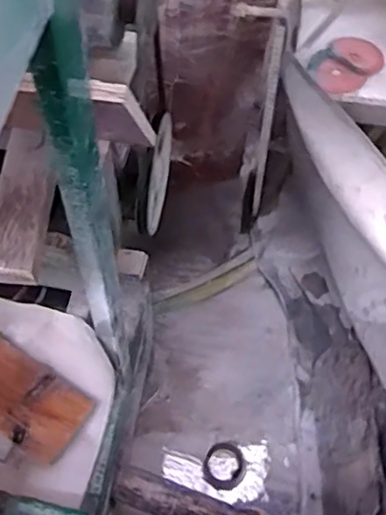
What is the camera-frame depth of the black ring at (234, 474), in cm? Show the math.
Edge pixels: (224, 441), (224, 490)
True size parallel to the image plane ≈ 10.7 cm
Apparent size = 490 - 441 = 49 px
Focal length ≈ 610 px
Depth = focal length * true size / apparent size = 610 * 10.7 / 49 = 133.2 cm
